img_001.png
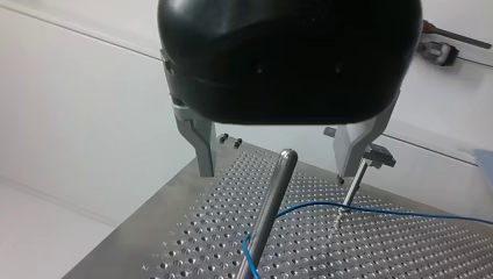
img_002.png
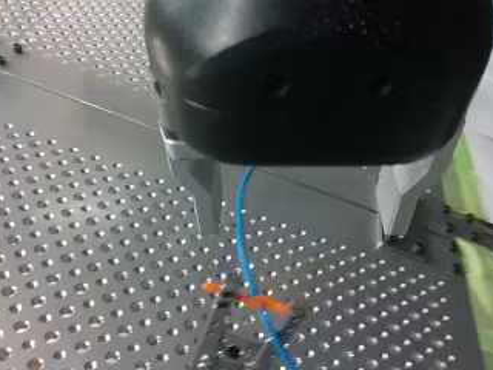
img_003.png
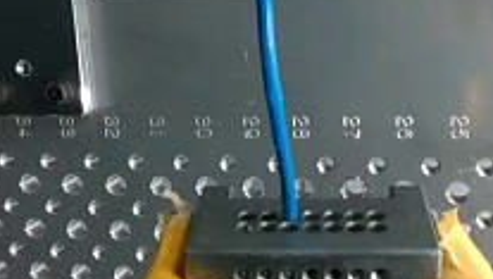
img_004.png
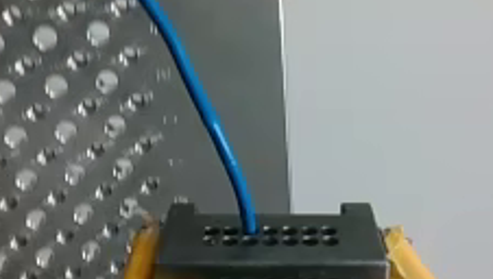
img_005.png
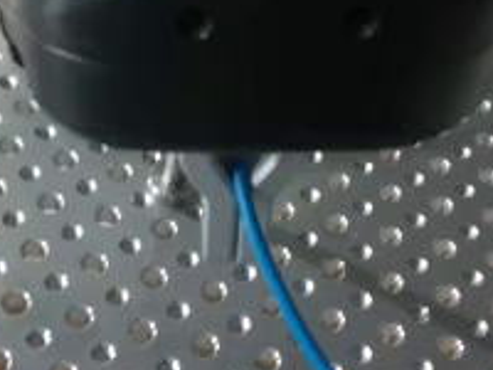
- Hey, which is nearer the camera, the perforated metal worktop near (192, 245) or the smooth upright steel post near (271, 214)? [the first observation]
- The nearer one is the smooth upright steel post.
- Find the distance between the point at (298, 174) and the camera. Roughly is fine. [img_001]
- The depth is 638 mm.
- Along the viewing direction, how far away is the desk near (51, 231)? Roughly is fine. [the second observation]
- I'd say 366 mm.
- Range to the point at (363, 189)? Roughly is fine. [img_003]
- It's roughly 274 mm from the lens.
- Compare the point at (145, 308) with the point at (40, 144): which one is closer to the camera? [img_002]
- The point at (145, 308) sits closer.
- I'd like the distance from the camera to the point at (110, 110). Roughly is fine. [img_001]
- I'd estimate 1259 mm.
